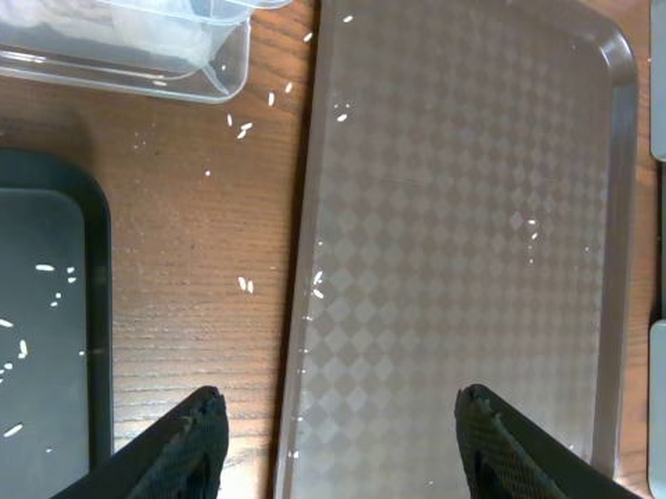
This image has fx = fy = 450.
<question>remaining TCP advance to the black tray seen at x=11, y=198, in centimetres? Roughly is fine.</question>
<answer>about 11 cm</answer>
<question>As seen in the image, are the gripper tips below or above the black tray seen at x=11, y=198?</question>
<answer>below</answer>
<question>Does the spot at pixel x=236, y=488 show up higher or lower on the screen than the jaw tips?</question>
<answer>lower</answer>
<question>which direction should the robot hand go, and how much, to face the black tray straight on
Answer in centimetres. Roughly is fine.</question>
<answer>14 cm to the left and 1 cm up</answer>
